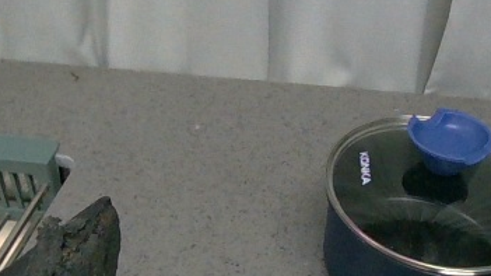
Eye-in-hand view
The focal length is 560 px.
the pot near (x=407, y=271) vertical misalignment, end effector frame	198 mm down.
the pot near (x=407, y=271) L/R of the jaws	Right.
